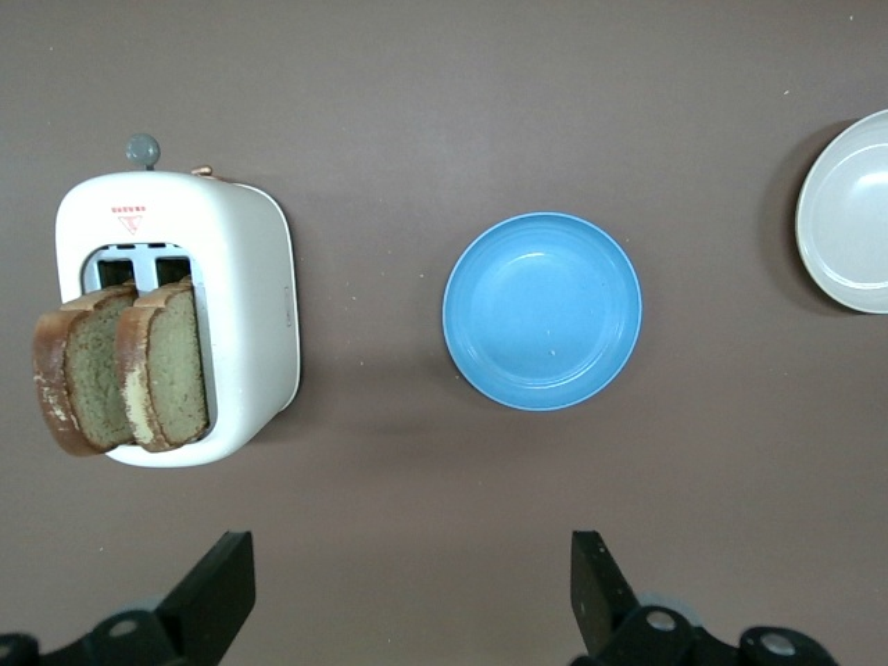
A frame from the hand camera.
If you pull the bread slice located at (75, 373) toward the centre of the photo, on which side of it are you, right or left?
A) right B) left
A
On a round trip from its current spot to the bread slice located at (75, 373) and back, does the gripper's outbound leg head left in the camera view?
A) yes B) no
A
